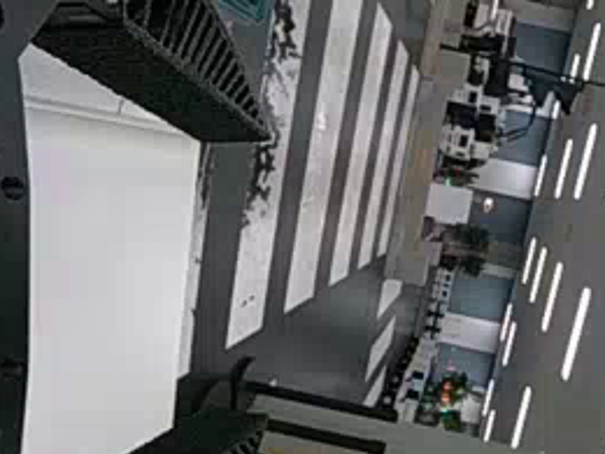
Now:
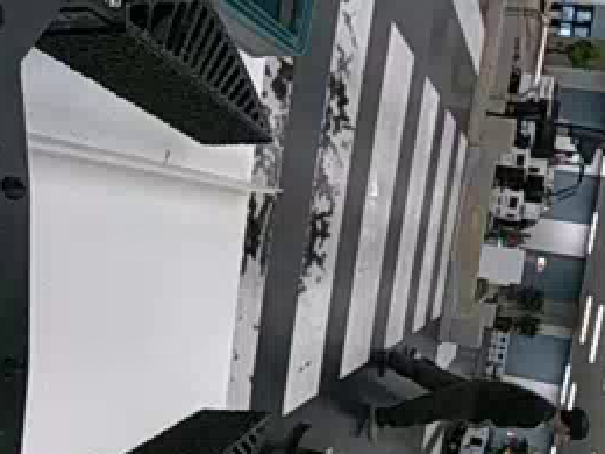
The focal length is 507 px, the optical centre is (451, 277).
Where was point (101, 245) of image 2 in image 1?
[61, 192]
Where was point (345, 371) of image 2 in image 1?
[289, 305]
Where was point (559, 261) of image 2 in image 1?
[506, 203]
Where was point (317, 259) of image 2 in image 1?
[261, 193]
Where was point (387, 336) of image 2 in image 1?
[332, 272]
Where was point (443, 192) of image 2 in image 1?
[392, 127]
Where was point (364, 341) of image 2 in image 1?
[309, 276]
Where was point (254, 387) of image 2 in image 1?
[197, 321]
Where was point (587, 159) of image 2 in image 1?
[539, 101]
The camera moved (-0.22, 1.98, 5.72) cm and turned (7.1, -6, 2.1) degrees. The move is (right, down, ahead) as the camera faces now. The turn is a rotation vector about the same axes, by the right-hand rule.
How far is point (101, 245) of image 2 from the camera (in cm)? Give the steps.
Same point in image 1: (61, 192)
Lens distortion: small
Without the rotation = (61, 192) rotated by (-7.1, 6, -2.1) degrees = (142, 272)
Shift in x = 142 - 101 = 41 px
Pixels from centre = 142 - 451 = -309 px
Depth = (focal length × move right - pixels from centre × move ahead) / shift = (507 × (-0.22) - (-309) × 5.72) / 41 = (-111.54 - (-1767.48)) / 41 = 1655.94 / 41 = 40.4 cm
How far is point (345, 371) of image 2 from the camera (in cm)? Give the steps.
Same point in image 1: (289, 305)
Lens distortion: small
Without the rotation = (289, 305) rotated by (-7.1, 6, -2.1) degrees = (346, 372)
Shift in x = 346 - 345 = 1 px, too small to triangulate
Depth ≈ 332.7 cm
